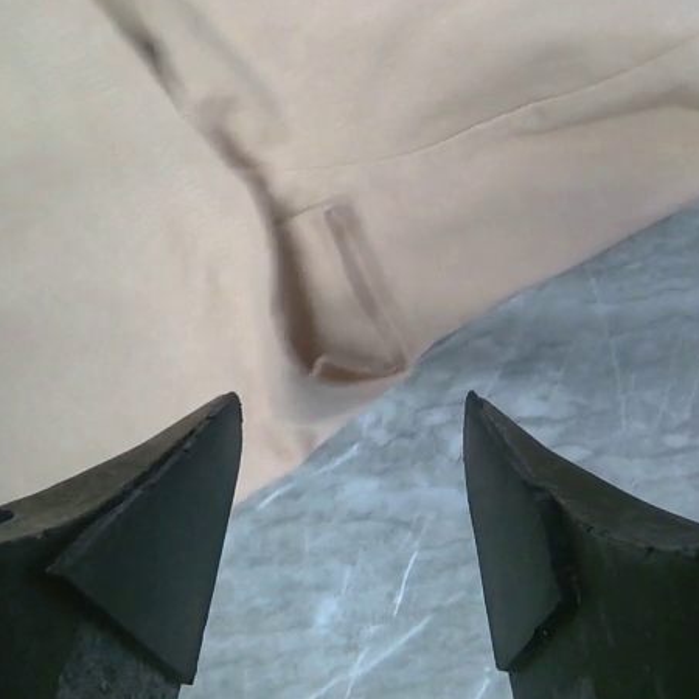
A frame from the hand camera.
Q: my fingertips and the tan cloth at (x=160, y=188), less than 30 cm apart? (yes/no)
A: yes
